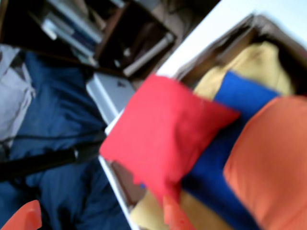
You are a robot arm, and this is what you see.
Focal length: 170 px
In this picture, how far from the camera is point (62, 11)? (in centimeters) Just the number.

48.3

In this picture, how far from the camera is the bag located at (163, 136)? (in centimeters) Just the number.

10.9

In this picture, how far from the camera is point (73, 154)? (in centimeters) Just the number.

25.1

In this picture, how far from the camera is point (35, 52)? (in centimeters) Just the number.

50.7

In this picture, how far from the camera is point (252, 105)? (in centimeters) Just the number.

11.3

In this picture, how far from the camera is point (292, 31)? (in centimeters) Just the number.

14.3

